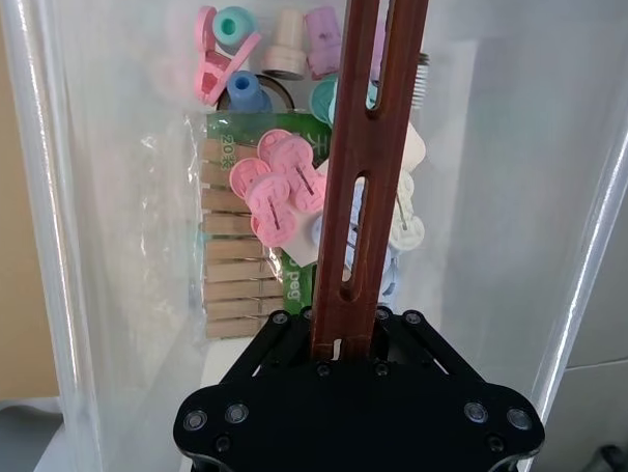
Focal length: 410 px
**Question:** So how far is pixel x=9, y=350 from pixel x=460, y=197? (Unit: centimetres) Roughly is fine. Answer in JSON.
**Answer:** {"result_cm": 47}

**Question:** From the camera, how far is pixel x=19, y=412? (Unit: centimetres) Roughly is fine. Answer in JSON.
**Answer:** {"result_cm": 51}

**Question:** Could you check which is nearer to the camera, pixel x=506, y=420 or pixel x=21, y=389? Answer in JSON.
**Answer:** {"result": "pixel x=506, y=420"}

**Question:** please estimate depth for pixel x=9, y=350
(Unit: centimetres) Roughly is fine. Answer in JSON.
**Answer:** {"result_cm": 43}

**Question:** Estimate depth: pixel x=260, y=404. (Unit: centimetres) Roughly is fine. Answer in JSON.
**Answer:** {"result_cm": 11}

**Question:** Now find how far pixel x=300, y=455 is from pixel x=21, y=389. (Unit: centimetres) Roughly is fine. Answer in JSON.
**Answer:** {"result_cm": 49}

